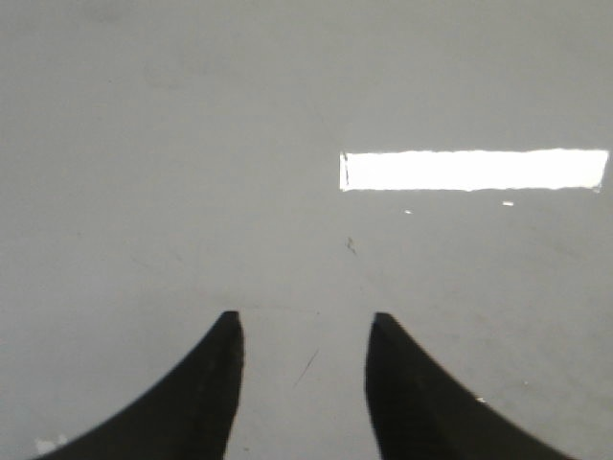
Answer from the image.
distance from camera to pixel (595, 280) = 21.9 cm
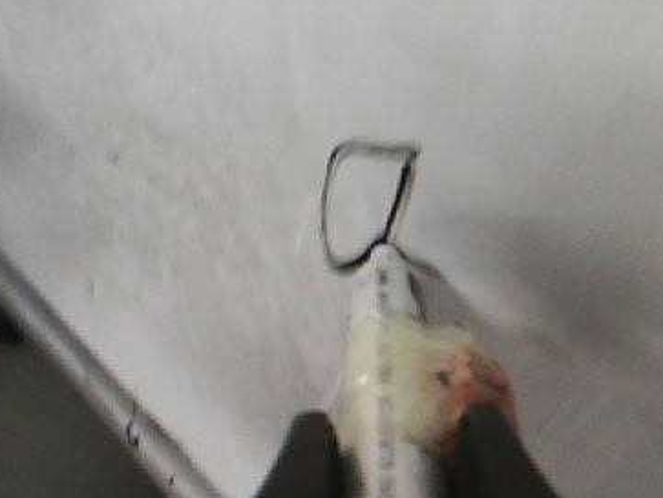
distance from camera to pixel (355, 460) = 9.8 cm
